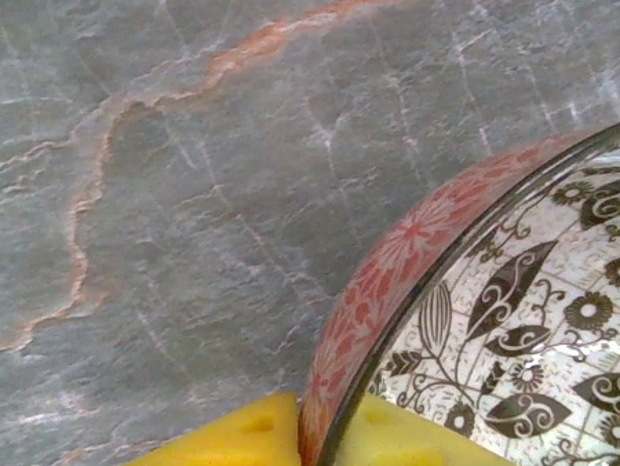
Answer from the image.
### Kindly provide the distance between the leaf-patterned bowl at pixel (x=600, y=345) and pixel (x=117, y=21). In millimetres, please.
Estimated: 135 mm.

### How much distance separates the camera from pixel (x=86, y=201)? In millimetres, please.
I'd say 117 mm.

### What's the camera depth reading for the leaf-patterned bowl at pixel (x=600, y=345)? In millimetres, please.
Close to 133 mm.

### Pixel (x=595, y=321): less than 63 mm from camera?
no

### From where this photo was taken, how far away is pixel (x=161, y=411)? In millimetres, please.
127 mm from the camera.

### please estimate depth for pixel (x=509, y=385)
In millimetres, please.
Its depth is about 135 mm.

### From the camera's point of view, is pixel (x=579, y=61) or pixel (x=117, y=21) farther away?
Pixel (x=579, y=61).

